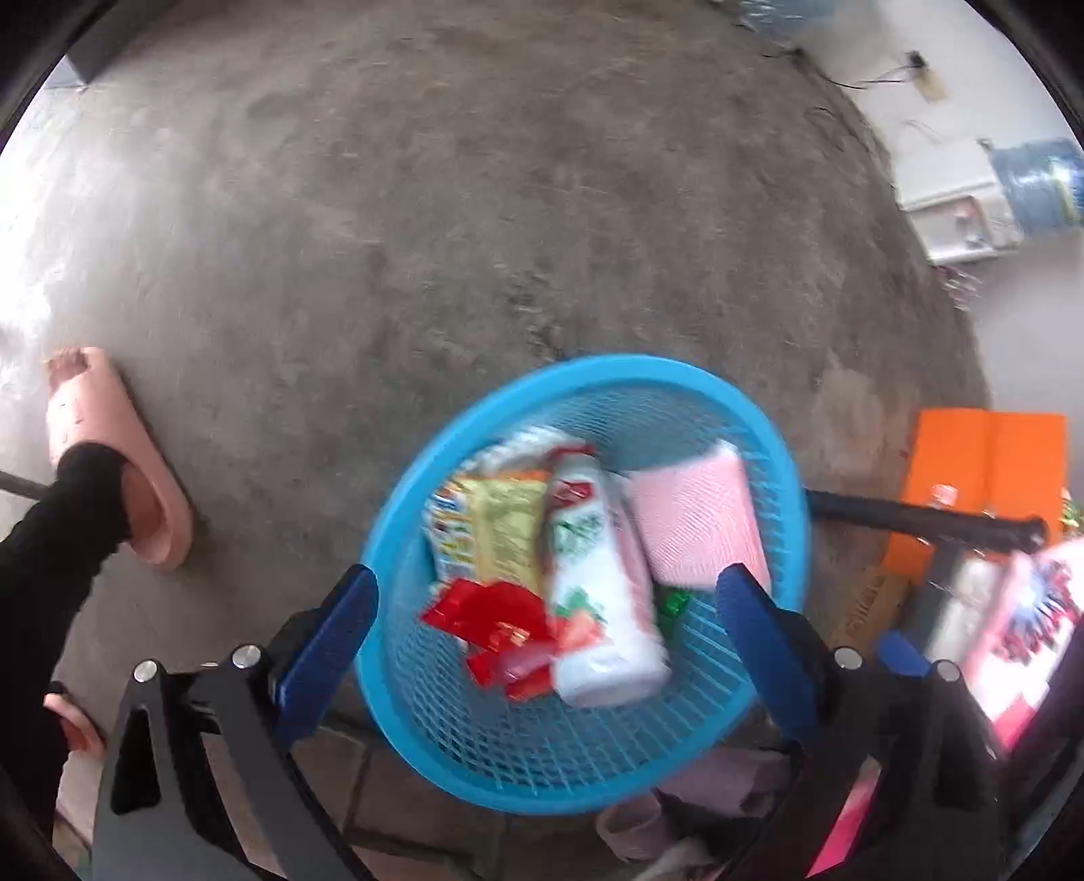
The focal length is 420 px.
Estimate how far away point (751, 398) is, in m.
0.481
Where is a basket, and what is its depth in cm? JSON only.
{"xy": [536, 757], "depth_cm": 20.7}
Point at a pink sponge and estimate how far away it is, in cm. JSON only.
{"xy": [694, 509], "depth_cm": 25.1}
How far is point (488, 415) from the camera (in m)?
0.170
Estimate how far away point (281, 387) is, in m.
0.322
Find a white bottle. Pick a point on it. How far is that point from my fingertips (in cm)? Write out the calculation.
Where the fingertips would meet: pixel (545, 566), depth: about 13.1 cm
White bottle: pixel (611, 662), depth: about 20.5 cm
Forward = object depth - fingertip depth = 20.5 - 13.1 = 7.4 cm
Right of the fingertips: about 3.6 cm
Down from the fingertips: about 7.6 cm
Distance = sqrt(forward^2 + right^2 + down^2) = sqrt(7.4^2 + 3.6^2 + 7.6^2) = 11.2 cm
